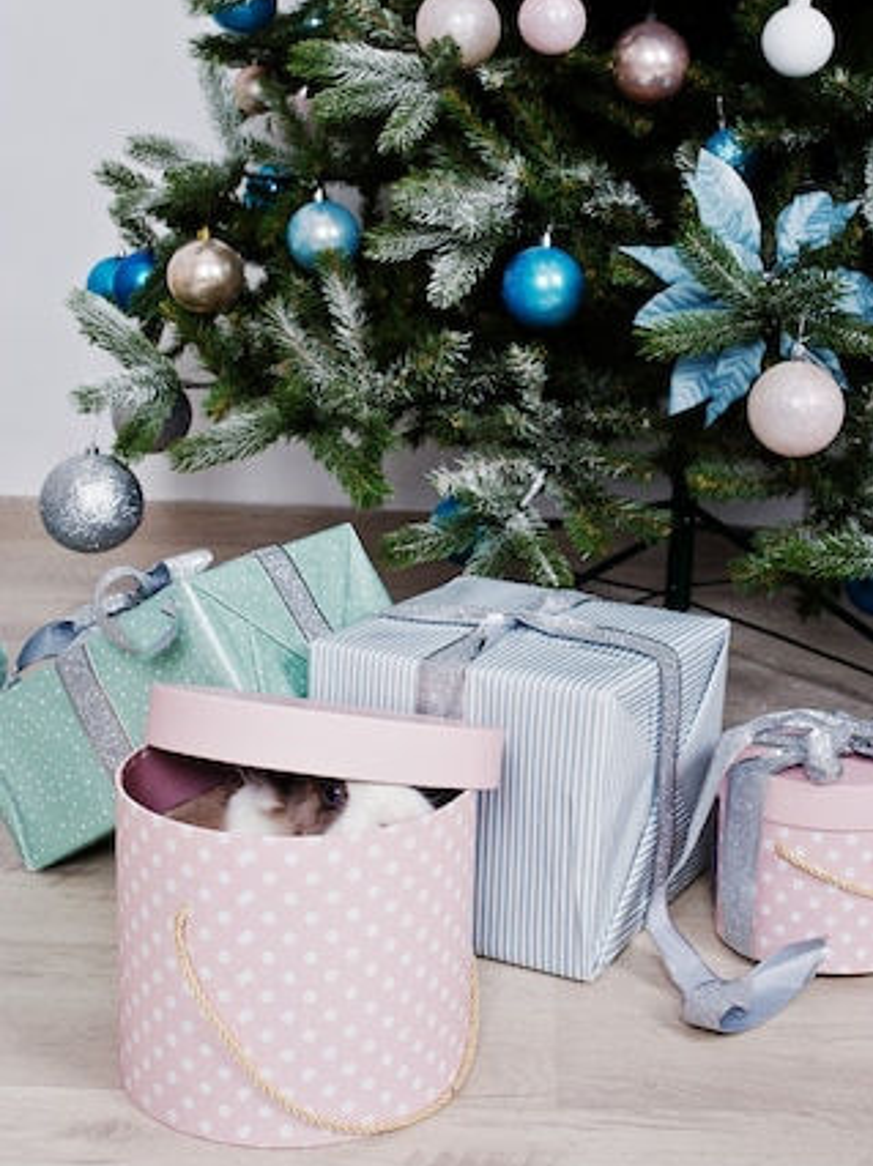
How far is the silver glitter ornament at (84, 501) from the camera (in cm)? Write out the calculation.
Edges: (37, 501), (145, 501)
True size ≈ 10.7 cm
Apparent size = 145 − 37 = 108 px
Focal length ≈ 1560 px
Distance = focal length × true size ÷ apparent size = 1560 × 10.7 ÷ 108 = 154.6 cm
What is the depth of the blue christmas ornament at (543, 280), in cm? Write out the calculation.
Edges: (546, 240), (545, 329)
True size ≈ 7.8 cm
Apparent size = √((546 − 545)² + (329 − 240)²) = 89 px
Distance = focal length × true size ÷ apparent size = 1560 × 7.8 ÷ 89 = 136.7 cm
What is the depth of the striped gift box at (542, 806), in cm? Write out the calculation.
Edges: (306, 690), (724, 688)
True size ≈ 28.7 cm
Apparent size = √((724 − 306)² + (690 − 688)²) = 418 px
Distance = focal length × true size ÷ apparent size = 1560 × 28.7 ÷ 418 = 107.1 cm
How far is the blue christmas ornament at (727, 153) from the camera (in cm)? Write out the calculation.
Edges: (709, 135), (755, 168)
True size ≈ 5.1 cm
Apparent size = √((755 − 709)² + (168 − 135)²) = 57 px
Distance = focal length × true size ÷ apparent size = 1560 × 5.1 ÷ 57 = 139.6 cm
